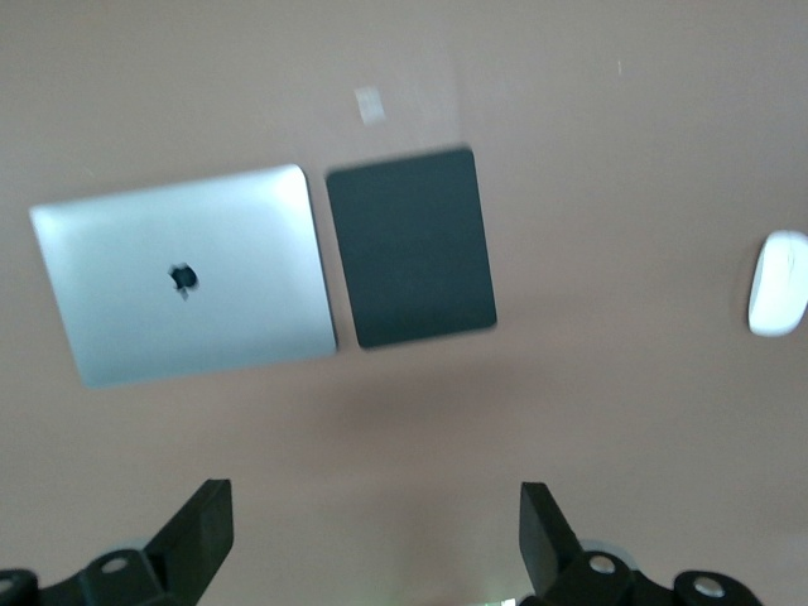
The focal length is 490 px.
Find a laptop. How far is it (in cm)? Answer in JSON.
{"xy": [186, 278], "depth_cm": 54.7}
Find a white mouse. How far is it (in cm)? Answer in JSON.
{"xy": [778, 299], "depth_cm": 55.3}
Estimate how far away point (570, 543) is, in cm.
11.4
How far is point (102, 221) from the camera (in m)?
0.534
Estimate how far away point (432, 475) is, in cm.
61.3
